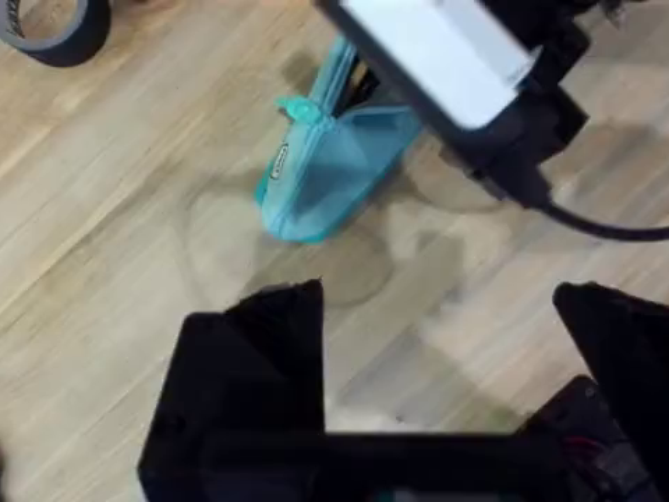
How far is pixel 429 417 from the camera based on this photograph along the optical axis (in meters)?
0.504

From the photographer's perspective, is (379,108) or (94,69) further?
(94,69)

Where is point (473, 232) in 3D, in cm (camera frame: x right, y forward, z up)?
(13.5, 49.5, 1.8)

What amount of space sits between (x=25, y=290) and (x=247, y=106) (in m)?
0.275

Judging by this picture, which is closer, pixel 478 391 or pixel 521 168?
pixel 521 168

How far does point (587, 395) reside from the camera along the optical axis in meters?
0.498

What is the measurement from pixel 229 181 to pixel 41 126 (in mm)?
182

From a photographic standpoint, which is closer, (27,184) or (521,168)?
(521,168)

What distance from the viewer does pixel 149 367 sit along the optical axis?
0.489m

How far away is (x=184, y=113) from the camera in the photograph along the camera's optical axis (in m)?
0.476

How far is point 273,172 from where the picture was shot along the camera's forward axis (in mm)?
449

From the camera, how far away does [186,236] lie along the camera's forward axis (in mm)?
483

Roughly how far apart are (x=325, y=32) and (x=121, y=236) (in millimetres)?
271

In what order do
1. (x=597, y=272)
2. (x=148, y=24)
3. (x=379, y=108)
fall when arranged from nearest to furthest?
(x=379, y=108), (x=148, y=24), (x=597, y=272)

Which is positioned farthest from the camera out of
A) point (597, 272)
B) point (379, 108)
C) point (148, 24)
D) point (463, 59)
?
point (597, 272)

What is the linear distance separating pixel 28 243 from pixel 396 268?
1.154ft

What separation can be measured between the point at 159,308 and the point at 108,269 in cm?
6.1

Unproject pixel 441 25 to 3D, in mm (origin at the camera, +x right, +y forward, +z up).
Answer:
(39, 187, 82)

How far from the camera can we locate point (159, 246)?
48.2 centimetres

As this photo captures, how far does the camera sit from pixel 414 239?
0.493 metres

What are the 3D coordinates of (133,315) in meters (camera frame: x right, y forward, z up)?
(-0.194, 0.485, -0.062)

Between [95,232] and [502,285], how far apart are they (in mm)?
395

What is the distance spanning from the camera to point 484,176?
206 millimetres
